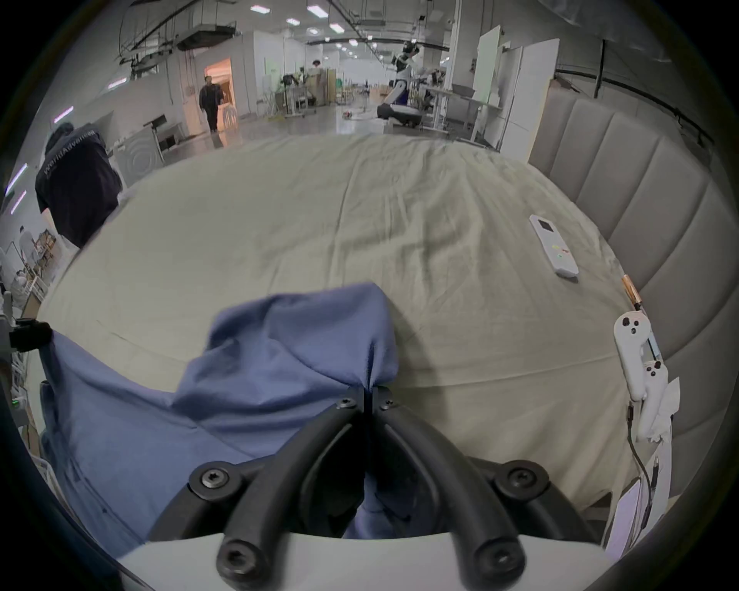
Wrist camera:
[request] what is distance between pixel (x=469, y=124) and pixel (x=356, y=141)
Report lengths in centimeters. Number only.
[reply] 480.3
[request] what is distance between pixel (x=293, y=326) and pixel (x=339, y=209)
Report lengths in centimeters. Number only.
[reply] 18.7
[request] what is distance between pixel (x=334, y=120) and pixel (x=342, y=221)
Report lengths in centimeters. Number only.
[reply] 426.0
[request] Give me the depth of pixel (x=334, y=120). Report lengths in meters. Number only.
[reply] 3.119
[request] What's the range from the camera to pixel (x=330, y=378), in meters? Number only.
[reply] 0.130
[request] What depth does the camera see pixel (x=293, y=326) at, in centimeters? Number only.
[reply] 15.9
